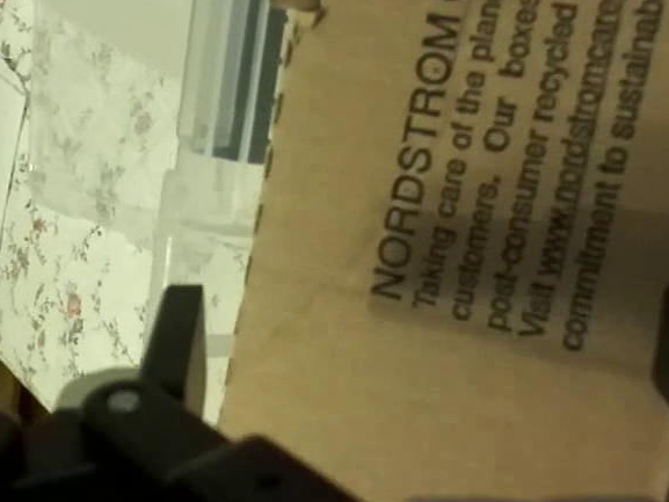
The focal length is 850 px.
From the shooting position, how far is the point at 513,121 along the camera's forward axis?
171 mm

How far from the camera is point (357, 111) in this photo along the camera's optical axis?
0.586ft

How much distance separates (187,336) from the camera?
13.6 centimetres

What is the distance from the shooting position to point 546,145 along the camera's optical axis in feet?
0.56

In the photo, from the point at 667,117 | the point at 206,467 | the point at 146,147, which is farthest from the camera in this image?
the point at 146,147

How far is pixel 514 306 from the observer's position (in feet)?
0.58

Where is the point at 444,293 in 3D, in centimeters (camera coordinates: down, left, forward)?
(0.9, -2.3, 17.9)

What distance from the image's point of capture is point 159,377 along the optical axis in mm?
125

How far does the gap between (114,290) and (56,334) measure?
0.18 meters

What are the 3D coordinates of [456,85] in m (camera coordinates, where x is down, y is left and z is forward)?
(-0.034, -0.025, 0.173)

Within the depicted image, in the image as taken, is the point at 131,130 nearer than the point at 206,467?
No

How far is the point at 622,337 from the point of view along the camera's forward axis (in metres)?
0.17

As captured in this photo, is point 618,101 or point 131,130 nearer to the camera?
point 618,101

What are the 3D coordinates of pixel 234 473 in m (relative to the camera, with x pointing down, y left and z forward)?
(0.024, 0.011, 0.093)

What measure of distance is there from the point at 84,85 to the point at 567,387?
0.81 meters

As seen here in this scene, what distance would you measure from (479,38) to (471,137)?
0.78 inches

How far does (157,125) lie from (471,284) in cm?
62.8

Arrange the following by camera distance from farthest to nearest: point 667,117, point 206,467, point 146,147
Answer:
point 146,147 > point 667,117 > point 206,467

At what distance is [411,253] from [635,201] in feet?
0.15

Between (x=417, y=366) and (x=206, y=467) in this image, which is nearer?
(x=206, y=467)

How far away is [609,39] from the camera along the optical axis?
0.17m

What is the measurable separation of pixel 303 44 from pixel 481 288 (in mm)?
63

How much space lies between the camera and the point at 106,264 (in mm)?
875
